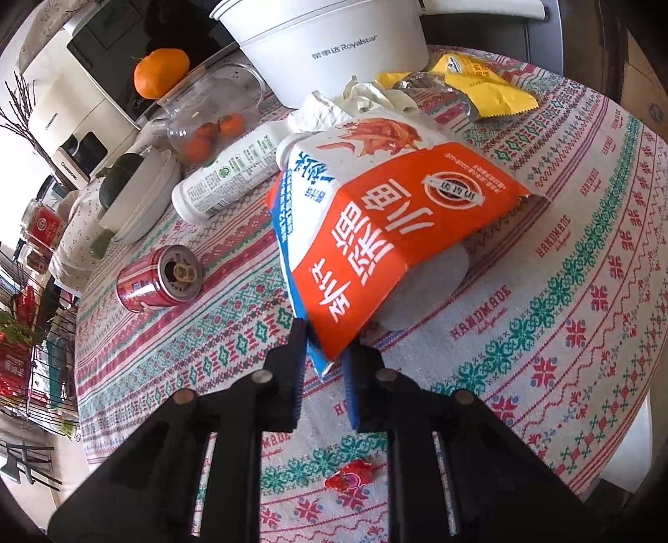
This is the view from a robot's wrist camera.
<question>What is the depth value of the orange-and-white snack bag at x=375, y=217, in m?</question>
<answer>Close to 0.097 metres.</answer>
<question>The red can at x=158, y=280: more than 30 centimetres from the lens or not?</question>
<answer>no</answer>
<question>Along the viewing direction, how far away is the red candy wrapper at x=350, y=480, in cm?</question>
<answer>The depth is 9.3 centimetres.</answer>
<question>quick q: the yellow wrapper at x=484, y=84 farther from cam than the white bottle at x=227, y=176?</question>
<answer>no</answer>
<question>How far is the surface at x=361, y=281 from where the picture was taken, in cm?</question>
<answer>It's about 9.7 centimetres away.</answer>
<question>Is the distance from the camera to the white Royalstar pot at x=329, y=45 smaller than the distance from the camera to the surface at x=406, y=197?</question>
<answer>no</answer>
